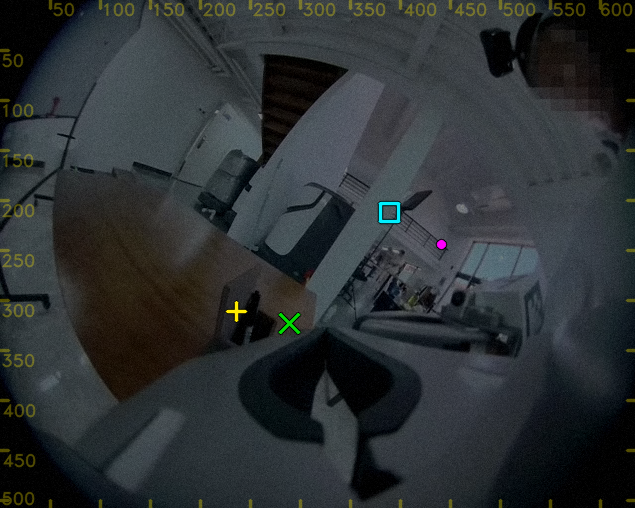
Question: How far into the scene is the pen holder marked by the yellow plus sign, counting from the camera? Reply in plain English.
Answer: That's 0.5 ft.

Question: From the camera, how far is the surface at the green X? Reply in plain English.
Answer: 1.2 ft from the camera.

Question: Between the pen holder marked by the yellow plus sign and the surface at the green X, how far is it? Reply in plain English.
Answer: Close to 0.8 ft.

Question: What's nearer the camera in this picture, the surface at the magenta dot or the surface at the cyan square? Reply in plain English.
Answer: The nearer one is the surface at the cyan square.

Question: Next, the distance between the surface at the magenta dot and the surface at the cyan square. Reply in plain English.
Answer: It's about 24.6 ft.

